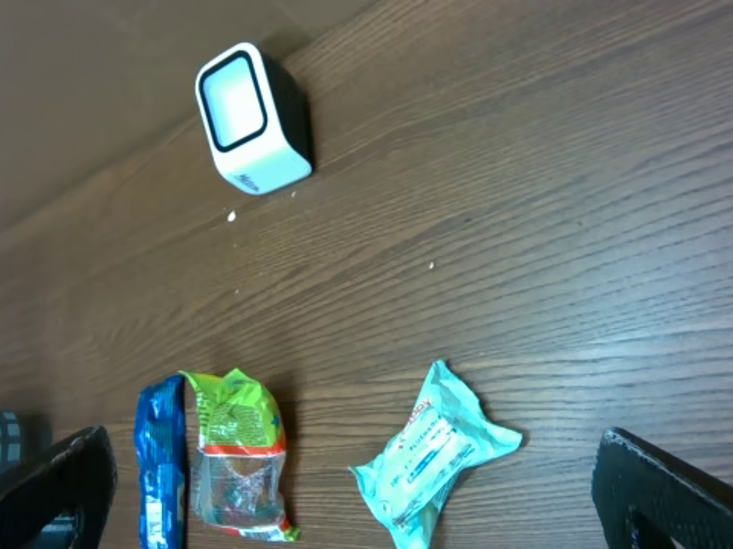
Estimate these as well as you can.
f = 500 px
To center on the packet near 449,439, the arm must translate right.
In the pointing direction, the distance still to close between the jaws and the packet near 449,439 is 18.9 centimeters.
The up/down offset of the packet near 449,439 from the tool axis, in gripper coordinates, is 17.4 centimeters down.
